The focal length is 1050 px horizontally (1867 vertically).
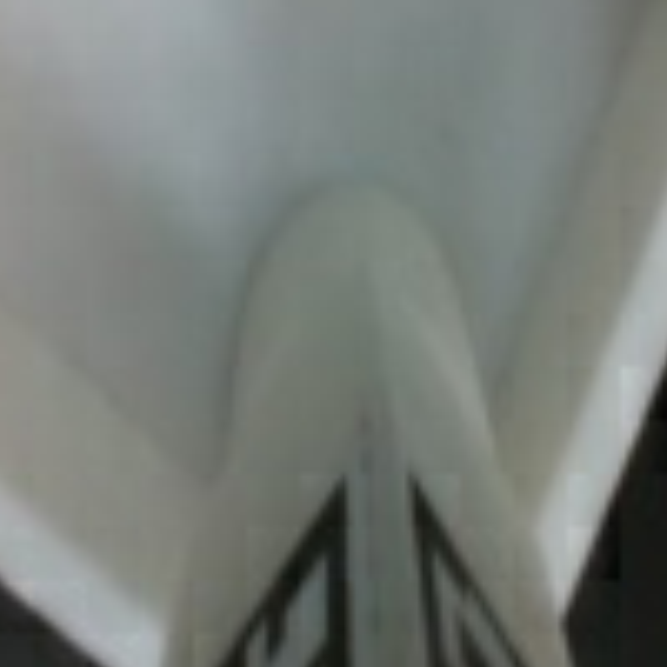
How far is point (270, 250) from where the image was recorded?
0.484ft

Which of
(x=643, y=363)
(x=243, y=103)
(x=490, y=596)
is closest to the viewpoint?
(x=490, y=596)

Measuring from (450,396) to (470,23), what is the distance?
36 mm

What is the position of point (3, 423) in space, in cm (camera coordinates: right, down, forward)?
(-4.1, 0.6, 13.3)

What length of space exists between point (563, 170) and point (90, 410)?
0.225 ft

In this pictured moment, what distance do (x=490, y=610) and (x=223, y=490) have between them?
0.037 meters

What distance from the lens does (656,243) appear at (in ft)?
0.397

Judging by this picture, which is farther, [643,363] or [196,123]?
[196,123]

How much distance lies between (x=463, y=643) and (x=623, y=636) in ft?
0.275

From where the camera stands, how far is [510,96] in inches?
5.66

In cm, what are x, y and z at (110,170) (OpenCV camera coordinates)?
(-3.1, -1.3, 14.5)

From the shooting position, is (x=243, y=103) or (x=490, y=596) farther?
(x=243, y=103)

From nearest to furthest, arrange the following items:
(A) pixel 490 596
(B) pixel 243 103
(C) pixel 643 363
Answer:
(A) pixel 490 596 < (C) pixel 643 363 < (B) pixel 243 103

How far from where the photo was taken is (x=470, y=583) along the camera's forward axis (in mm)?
96

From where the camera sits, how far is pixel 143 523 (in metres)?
0.139

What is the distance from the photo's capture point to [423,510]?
0.312 ft

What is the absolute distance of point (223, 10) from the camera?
0.141 meters

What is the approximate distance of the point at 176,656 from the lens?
0.112 meters

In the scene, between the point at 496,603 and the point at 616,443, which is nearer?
the point at 496,603

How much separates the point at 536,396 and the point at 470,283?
1.5 centimetres

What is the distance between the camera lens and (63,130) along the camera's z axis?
0.472 ft

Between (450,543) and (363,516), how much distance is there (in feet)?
0.034

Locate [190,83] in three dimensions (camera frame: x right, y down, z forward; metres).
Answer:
(-0.020, -0.019, 0.143)
